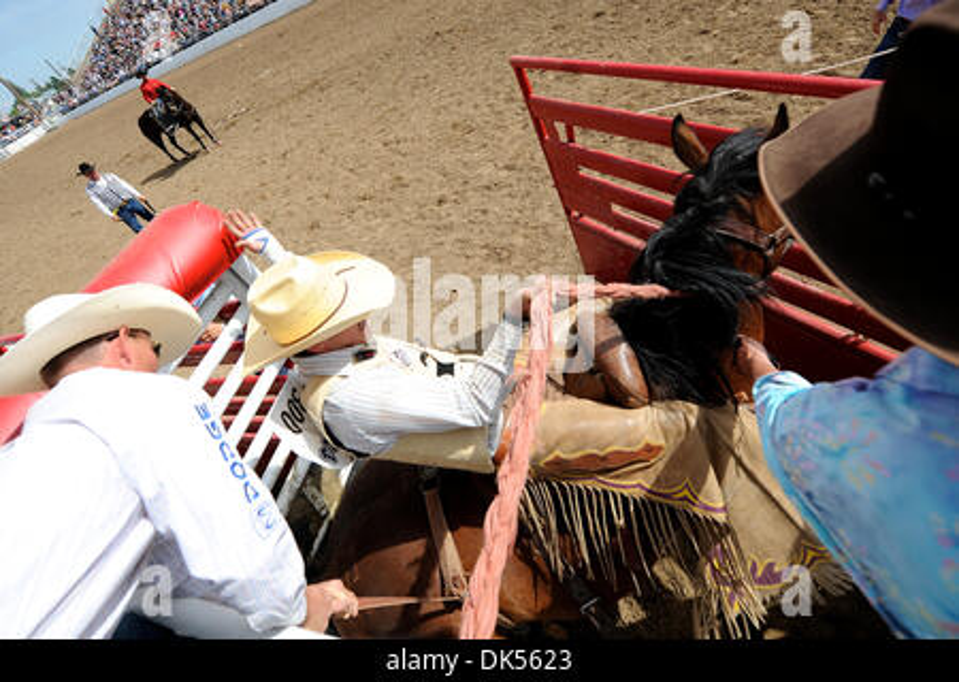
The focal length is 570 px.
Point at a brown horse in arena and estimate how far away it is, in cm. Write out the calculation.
Location: (661, 536)
Endpoints: (440, 634), (785, 118)
Span in pixels = √((785 - 440)² + (634 - 118)²) = 621 px
Physical span ≈ 159.7 cm
Distance from the camera = focal length × physical span / span in pixels = 570 × 159.7 / 621 = 146.6 cm
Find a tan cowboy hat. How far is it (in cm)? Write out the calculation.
Location: (312, 303)
Endpoints: (248, 335), (384, 265)
Span in pixels = √((384 - 248)² + (335 - 265)²) = 153 px
Physical span ≈ 36.9 cm
Distance from the camera = focal length × physical span / span in pixels = 570 × 36.9 / 153 = 137.5 cm
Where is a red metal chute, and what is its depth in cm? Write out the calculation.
Location: (638, 212)
Endpoints: (514, 58), (885, 361)
Span in pixels = √((885 - 514)² + (361 - 58)²) = 479 px
Physical span ≈ 157.3 cm
Distance from the camera = focal length × physical span / span in pixels = 570 × 157.3 / 479 = 187.2 cm
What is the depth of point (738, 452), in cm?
127.6
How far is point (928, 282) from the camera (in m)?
0.696
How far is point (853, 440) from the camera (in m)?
0.746
